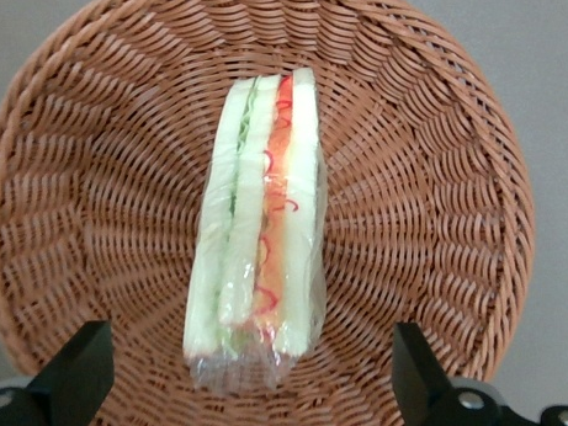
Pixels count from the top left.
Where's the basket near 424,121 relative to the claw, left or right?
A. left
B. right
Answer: B.
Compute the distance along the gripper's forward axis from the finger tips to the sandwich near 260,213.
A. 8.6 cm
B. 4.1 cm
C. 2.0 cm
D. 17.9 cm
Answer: B.
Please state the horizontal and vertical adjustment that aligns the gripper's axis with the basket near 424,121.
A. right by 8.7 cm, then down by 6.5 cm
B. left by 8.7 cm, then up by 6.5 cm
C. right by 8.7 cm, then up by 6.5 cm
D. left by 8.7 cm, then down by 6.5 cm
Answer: C.
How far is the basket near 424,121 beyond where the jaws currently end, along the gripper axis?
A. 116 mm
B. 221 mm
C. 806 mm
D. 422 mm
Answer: A.
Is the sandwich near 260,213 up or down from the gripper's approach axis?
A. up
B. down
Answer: A.
